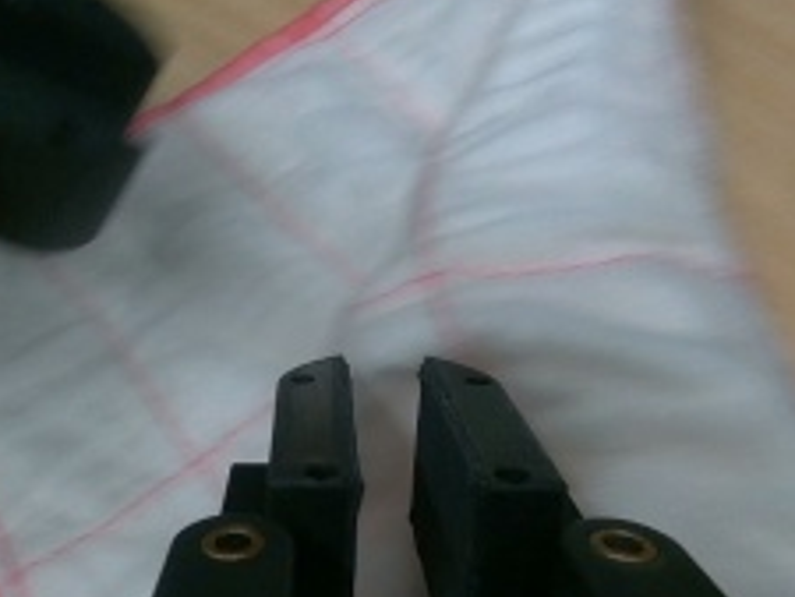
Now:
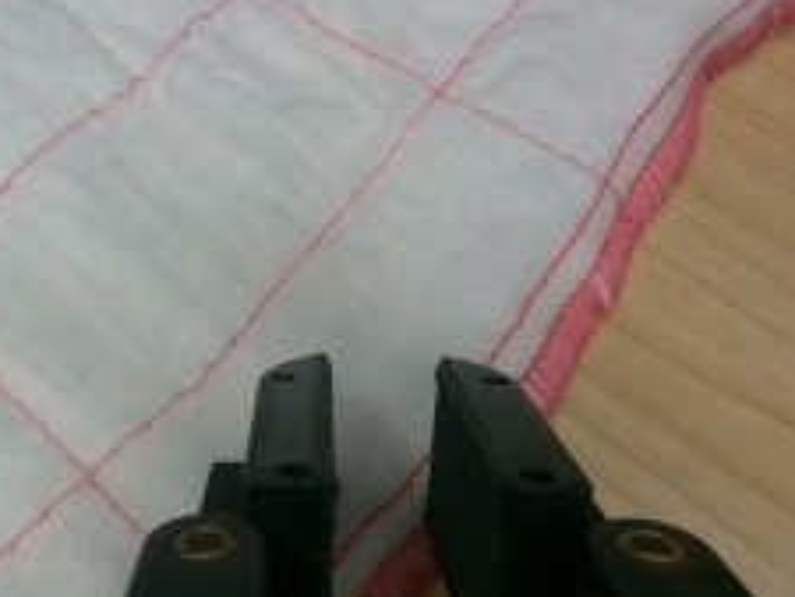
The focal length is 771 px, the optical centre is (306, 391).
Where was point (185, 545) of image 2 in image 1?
on the gripper
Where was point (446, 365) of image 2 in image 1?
on the gripper
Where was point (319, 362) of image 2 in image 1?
on the gripper
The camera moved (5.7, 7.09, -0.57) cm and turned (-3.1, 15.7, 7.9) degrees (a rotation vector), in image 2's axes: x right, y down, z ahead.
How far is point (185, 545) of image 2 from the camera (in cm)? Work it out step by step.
In image 1: it moves with the camera, so can't triangulate
Depth by eye: about 7.2 cm
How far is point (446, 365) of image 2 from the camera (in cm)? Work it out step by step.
In image 1: it moves with the camera, so can't triangulate
Depth by eye: about 9.9 cm
